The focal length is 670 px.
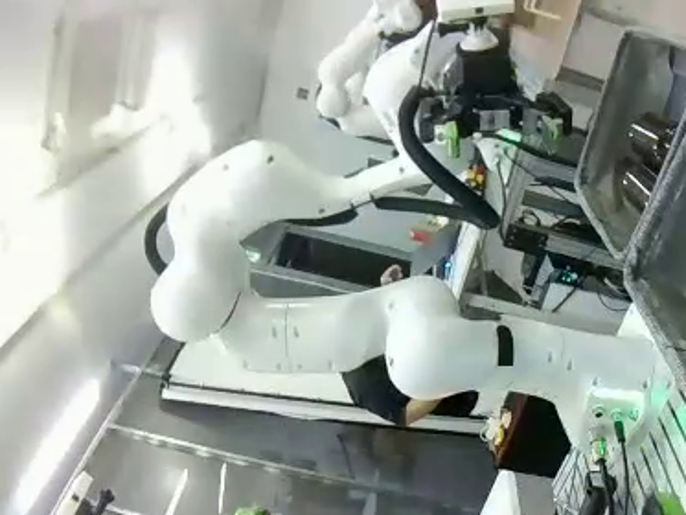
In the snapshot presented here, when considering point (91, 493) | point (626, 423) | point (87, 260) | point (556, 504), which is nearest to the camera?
point (91, 493)

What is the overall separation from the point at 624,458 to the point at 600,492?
0.213 ft

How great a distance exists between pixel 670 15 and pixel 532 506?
882 millimetres

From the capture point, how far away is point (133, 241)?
355.9 centimetres

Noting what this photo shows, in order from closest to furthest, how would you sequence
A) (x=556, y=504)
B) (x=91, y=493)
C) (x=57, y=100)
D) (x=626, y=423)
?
1. (x=91, y=493)
2. (x=626, y=423)
3. (x=556, y=504)
4. (x=57, y=100)

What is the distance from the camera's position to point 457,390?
0.927m

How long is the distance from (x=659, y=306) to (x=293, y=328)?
564 millimetres

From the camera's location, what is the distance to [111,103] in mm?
3023

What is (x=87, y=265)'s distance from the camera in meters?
3.123

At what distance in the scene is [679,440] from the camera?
76.8 cm

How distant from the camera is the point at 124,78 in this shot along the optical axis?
3.061m

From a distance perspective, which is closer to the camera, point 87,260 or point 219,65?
point 87,260

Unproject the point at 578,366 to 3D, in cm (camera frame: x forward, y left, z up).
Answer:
(89.0, -33.0, -15.1)

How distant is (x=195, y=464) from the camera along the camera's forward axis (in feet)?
10.962

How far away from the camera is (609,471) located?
0.911m

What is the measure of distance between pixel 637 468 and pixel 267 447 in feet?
9.231

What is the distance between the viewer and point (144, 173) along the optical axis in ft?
11.546

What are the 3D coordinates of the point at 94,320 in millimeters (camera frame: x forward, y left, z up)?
(3266, 1277, -296)

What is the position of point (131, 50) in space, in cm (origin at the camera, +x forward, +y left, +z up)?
(306.1, 104.1, 101.1)

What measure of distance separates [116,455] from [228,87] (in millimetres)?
2428

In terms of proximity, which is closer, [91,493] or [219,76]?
[91,493]

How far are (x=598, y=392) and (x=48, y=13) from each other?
2422 mm

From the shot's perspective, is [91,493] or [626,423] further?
[626,423]
